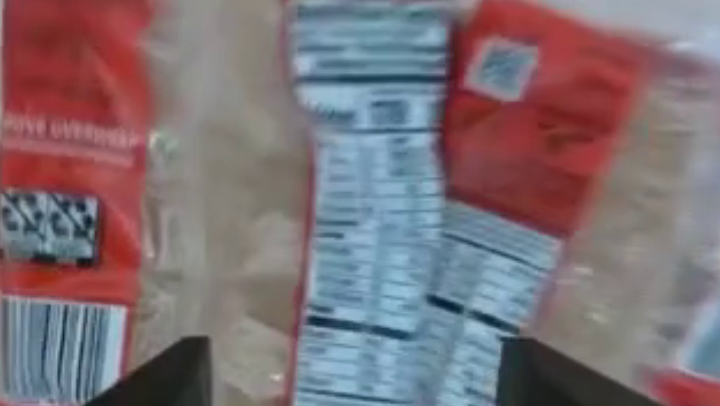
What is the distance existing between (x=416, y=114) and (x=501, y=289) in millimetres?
45

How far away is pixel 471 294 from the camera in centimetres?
17.4

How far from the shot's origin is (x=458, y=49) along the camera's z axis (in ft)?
0.545

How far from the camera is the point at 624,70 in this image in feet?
0.552

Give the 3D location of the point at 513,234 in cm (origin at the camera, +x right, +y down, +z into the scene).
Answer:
(3.4, 0.7, 17.2)

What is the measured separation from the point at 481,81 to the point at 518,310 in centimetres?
5.3

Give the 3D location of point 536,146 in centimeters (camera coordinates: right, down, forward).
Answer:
(3.8, -1.2, 16.9)

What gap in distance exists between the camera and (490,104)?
0.167m

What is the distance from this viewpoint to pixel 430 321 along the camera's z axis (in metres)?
0.174

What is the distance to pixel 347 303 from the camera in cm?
16.9

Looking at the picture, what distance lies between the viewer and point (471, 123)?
0.167 metres

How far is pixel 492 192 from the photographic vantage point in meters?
0.171

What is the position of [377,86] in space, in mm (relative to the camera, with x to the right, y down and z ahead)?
(3, -25, 164)

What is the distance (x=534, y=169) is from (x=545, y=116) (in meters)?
0.012

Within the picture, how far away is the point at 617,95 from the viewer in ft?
0.555

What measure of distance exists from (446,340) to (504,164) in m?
0.043
